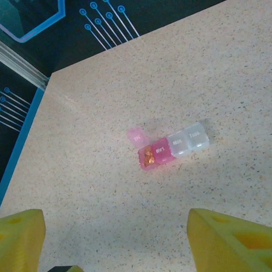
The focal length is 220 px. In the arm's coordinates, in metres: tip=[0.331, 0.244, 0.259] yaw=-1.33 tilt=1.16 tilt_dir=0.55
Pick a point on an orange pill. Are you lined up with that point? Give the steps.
Orange pill: pixel (147, 157)
Spot straight below the gripper: (238, 263)
Error right in the picture ≈ -0.088 m
Error up in the picture ≈ 0.161 m
Picture right, in the arm's axes = (cos(yaw), sin(yaw)) = (cos(-1.33), sin(-1.33)) = (0.238, -0.971)
Picture up, in the arm's axes = (-sin(yaw), cos(yaw)) = (0.971, 0.238)
Move = error right × picture right + error up × picture up = -0.088 × (0.238, -0.971) + 0.161 × (0.971, 0.238) = (0.135, 0.124) m
New position = tip + move = (0.331, 0.244) + (0.135, 0.124) = (0.466, 0.368) m
Length of the move = √(0.135² + 0.124²) = 0.183 m
Lined up (within 0.02 m)? 0.183 ≥ 0.02, so no
